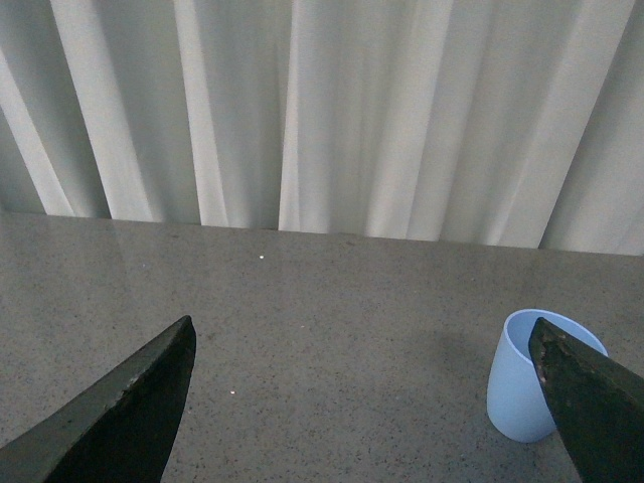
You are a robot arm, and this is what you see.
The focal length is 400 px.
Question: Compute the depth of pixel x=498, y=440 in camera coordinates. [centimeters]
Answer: about 35.9 centimeters

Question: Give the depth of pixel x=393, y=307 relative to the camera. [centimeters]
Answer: about 51.7 centimeters

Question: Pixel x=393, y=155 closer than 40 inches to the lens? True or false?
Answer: true

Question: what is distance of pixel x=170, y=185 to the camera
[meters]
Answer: about 0.673 meters

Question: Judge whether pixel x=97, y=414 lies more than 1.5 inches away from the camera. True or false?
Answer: true

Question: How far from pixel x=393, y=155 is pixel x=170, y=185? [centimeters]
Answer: about 37.1 centimeters

